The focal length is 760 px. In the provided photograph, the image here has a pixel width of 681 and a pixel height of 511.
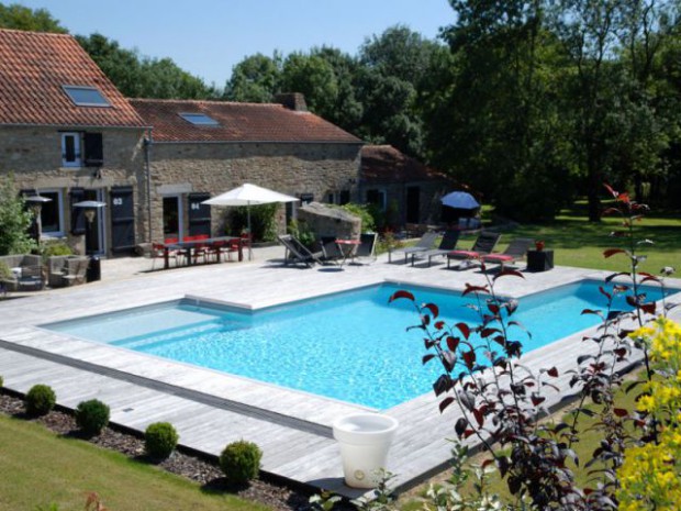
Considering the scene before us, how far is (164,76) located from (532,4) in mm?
29522

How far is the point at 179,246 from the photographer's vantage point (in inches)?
853

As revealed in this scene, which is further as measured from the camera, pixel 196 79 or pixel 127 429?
pixel 196 79

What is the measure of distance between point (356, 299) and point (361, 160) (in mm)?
15490

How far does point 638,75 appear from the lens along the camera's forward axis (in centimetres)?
3712

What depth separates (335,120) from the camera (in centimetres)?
4869

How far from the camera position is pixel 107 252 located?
2323 cm

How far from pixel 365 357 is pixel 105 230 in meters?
12.3

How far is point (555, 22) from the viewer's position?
34.6 m

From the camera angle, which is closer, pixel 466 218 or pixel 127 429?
pixel 127 429

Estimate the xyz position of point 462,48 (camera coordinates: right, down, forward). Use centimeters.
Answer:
(585, -987, 3650)

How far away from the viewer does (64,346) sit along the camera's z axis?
1269cm

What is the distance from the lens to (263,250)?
2589 centimetres

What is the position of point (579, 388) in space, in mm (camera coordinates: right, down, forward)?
(3349, 1863, 10703)

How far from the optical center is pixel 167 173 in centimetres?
2445

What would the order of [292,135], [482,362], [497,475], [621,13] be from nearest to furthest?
[497,475]
[482,362]
[292,135]
[621,13]

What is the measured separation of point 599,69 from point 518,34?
396 centimetres

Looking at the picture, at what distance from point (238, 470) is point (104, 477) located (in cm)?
133

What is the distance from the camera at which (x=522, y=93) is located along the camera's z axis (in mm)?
35000

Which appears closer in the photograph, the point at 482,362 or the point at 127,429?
the point at 127,429

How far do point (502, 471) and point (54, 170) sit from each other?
65.7 feet

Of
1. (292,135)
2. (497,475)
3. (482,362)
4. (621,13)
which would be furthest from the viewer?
(621,13)

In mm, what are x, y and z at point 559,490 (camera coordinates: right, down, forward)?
(1128, 1210, 3930)
